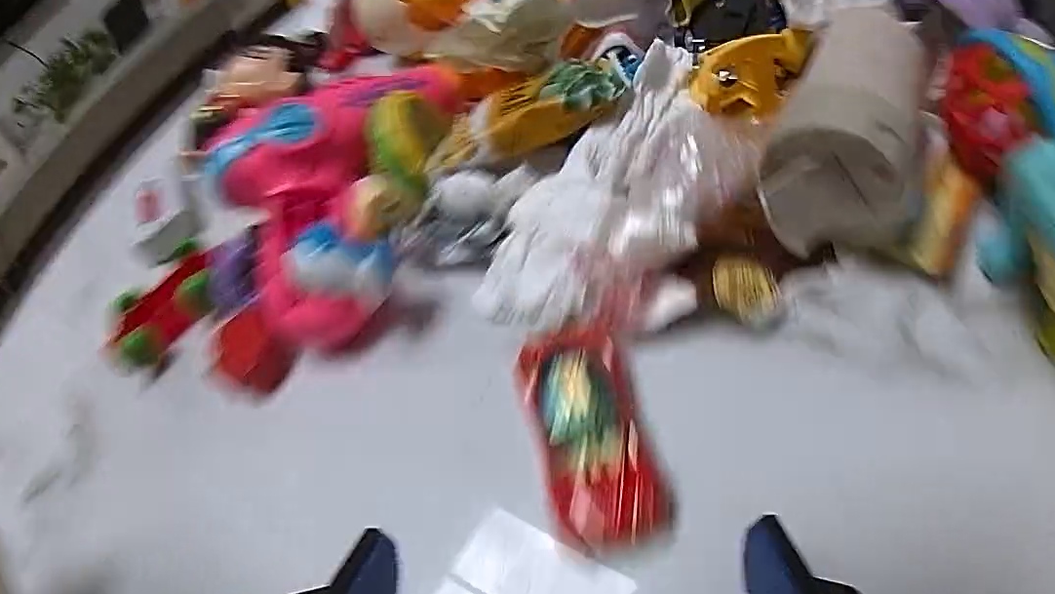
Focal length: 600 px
Query: Width across the red snack wrapper at pixel (594, 449), please. I need it in m. Round it.
Result: My estimate is 0.03 meters.
Query: Tell me the distance from the camera to the grey paper roll at pixel (847, 146). I need it in m. Round it.
Result: Roughly 0.15 meters.
Query: From the image, estimate how long the red snack wrapper at pixel (594, 449) really is. I need it in m. Round it.
Result: close to 0.07 meters
Query: Camera-to-red snack wrapper at pixel (594, 449) range? I need it in m. Round it.
Result: Approximately 0.16 meters.
